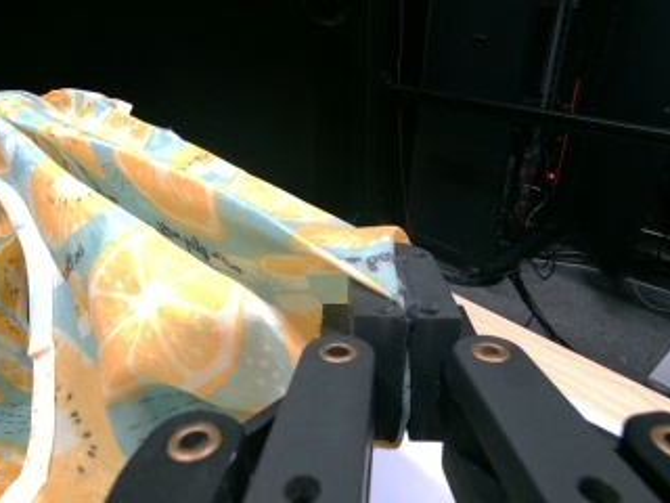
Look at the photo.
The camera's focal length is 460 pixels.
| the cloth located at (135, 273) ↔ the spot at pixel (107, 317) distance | 12 mm. |
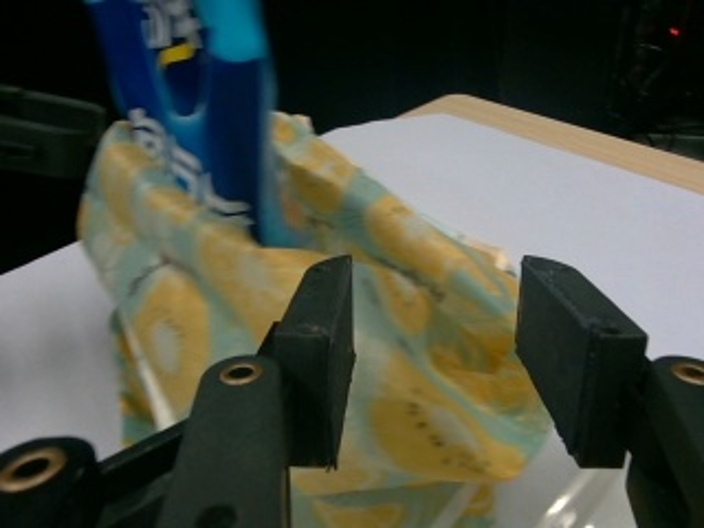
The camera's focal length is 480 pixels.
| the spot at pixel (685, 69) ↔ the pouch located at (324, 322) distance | 2120 mm. |
